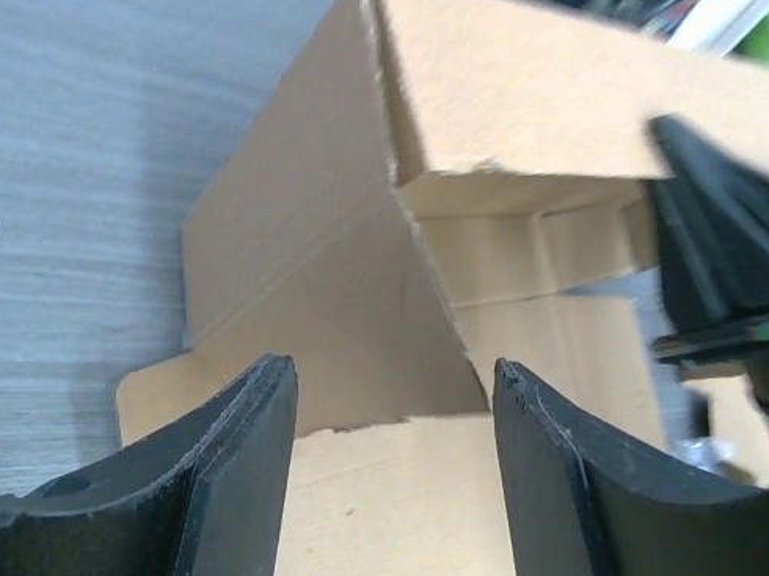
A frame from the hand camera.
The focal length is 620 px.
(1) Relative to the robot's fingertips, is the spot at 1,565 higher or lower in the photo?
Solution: lower
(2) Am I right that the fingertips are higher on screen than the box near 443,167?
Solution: no
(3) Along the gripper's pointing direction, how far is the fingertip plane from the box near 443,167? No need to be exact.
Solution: 4 cm
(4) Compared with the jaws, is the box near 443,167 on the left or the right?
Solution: right
